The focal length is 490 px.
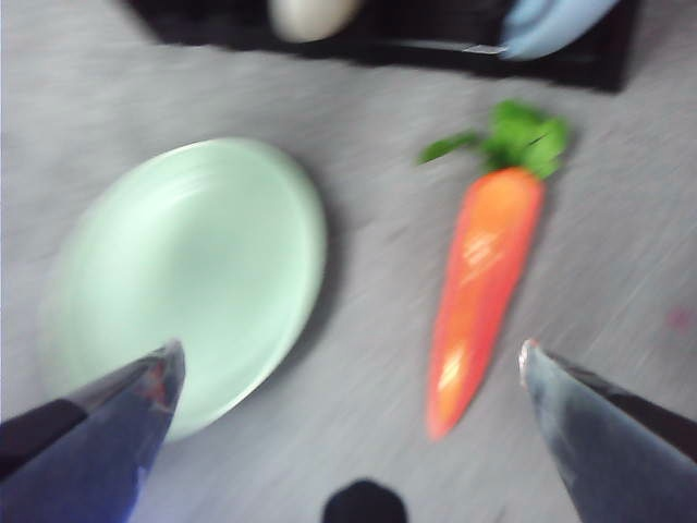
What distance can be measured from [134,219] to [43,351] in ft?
0.39

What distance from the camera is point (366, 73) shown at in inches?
14.44

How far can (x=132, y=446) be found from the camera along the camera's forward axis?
10.3cm

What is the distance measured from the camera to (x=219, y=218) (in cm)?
35.8

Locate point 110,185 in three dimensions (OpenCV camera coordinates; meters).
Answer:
(-0.203, -0.061, 0.407)

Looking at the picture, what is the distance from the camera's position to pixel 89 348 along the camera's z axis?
13.91 inches

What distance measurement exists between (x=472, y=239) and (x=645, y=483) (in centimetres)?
18.6

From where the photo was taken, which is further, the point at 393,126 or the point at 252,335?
the point at 393,126

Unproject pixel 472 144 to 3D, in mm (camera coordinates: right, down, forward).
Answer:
(75, -75, 320)

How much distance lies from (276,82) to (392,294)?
0.672ft

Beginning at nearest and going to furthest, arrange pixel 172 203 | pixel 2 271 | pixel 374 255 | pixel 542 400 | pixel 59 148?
pixel 542 400 → pixel 374 255 → pixel 172 203 → pixel 2 271 → pixel 59 148

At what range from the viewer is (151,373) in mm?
109

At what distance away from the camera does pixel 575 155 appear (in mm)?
297

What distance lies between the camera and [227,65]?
41.5 centimetres

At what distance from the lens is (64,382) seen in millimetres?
350

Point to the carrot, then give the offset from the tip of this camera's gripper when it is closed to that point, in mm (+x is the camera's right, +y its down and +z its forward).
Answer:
(484,278), offset (67, -16, 124)

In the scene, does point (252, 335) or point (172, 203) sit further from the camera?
point (172, 203)

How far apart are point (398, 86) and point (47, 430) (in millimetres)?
322

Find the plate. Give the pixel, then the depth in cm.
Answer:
[185,274], 35.0 cm
